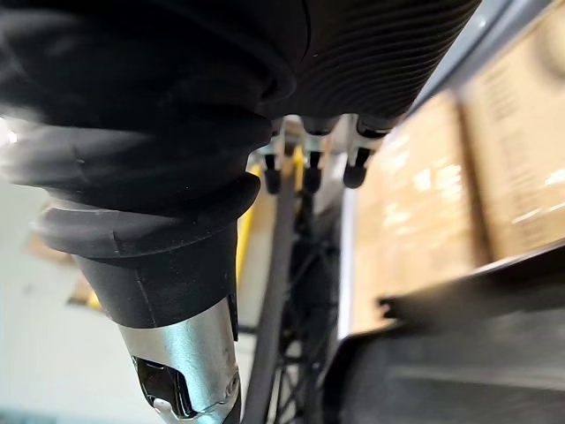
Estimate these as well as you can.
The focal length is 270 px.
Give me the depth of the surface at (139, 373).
The depth is 9.3 cm.
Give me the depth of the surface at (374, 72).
The depth is 7.2 cm.
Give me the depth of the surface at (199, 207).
The depth is 6.4 cm.
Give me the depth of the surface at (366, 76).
The depth is 7.3 cm.
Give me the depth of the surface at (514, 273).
The depth is 16.7 cm.
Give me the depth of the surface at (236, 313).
The depth is 10.2 cm.
